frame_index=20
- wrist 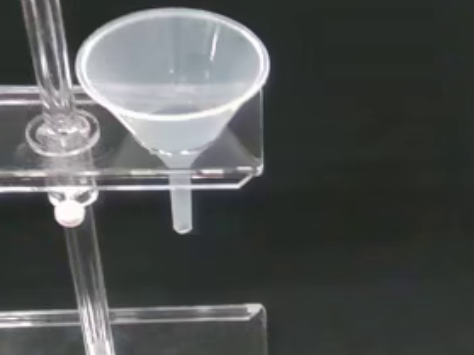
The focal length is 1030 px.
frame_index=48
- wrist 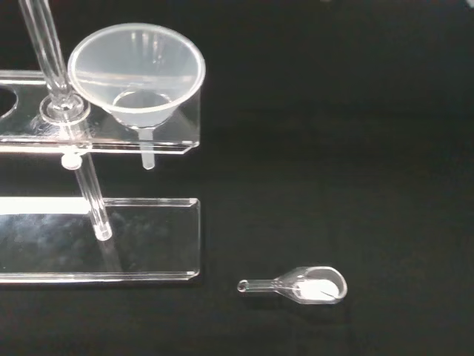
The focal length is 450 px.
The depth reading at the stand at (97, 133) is 32.4 centimetres.
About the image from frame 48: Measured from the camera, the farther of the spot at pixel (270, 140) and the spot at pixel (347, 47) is the spot at pixel (347, 47).
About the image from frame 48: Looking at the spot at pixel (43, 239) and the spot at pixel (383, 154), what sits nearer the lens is the spot at pixel (43, 239).
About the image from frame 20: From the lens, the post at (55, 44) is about 49.4 centimetres away.
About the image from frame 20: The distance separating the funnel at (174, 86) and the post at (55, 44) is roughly 7.0 centimetres.
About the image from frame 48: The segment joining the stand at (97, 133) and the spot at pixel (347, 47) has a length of 52.7 centimetres.
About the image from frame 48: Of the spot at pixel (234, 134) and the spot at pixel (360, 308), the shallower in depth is the spot at pixel (360, 308).
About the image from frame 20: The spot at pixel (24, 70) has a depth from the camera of 90.6 centimetres.
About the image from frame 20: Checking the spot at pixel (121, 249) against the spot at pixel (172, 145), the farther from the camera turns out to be the spot at pixel (121, 249).
